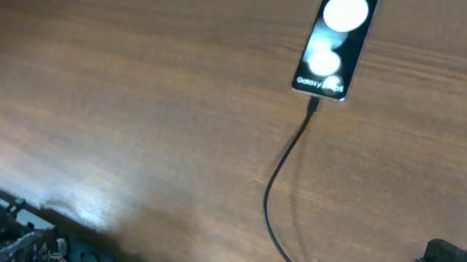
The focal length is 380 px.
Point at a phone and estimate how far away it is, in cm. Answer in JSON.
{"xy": [327, 65], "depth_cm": 48.2}
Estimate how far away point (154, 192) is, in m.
0.514
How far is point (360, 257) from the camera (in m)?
0.400
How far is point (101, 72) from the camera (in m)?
0.623
